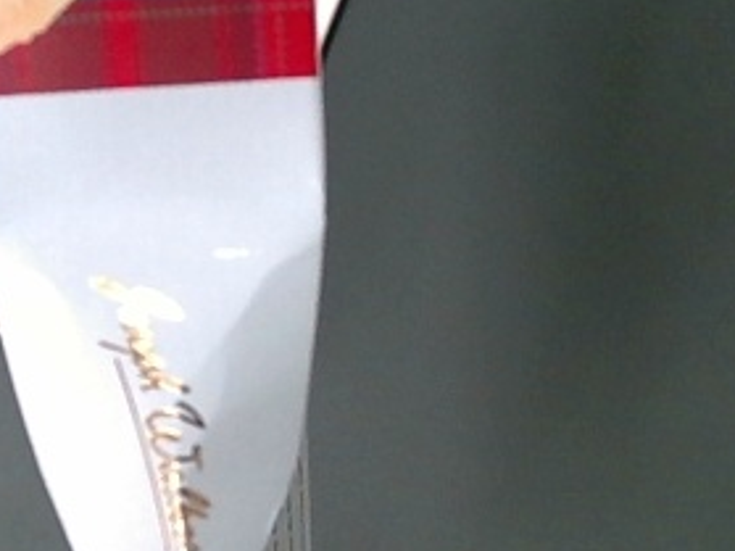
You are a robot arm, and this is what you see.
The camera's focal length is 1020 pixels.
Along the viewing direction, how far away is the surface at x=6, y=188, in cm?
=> 11.4cm
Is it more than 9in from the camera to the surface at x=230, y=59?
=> Nope
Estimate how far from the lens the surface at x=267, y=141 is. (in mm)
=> 119mm
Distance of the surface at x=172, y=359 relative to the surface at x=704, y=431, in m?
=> 0.451m
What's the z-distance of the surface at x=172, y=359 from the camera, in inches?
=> 4.6in
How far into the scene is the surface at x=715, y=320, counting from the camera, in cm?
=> 51.6cm
